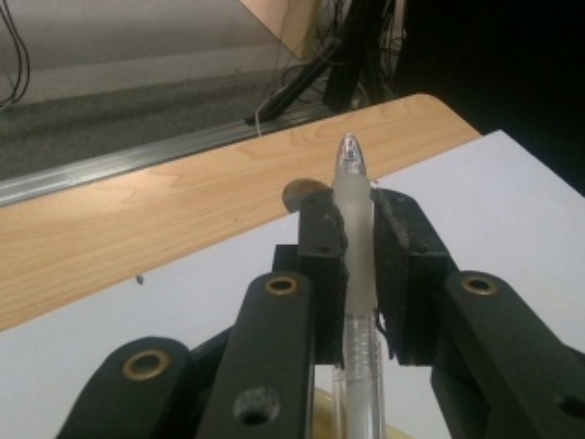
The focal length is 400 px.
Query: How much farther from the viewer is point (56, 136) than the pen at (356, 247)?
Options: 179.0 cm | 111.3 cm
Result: 111.3 cm
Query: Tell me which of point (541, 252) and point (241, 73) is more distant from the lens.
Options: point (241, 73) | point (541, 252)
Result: point (241, 73)
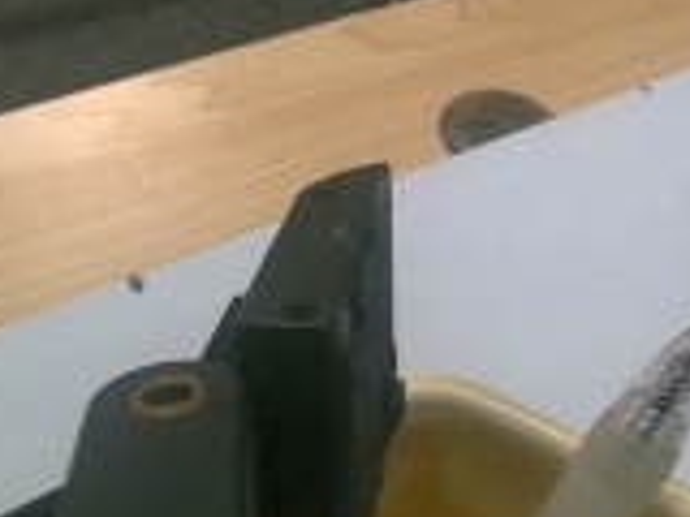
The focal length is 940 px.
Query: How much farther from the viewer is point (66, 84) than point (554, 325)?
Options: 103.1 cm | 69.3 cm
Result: 103.1 cm
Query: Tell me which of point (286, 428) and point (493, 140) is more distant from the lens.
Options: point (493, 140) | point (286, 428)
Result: point (493, 140)
